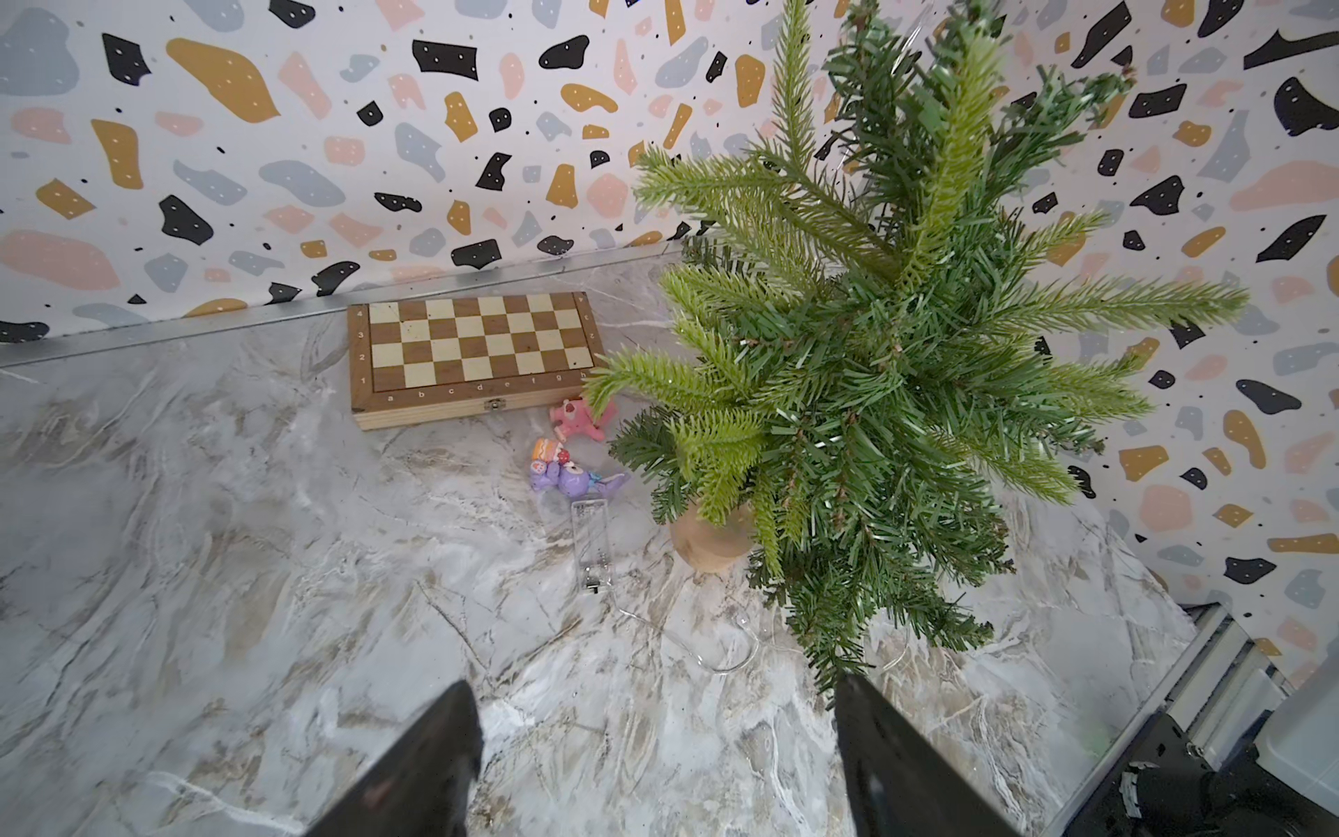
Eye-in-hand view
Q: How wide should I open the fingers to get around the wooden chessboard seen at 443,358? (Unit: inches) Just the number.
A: 4.7
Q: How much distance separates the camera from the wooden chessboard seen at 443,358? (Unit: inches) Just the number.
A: 17.9
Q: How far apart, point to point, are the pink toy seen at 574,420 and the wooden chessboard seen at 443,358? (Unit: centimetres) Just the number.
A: 13.6
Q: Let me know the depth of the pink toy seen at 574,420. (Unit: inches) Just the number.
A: 18.6
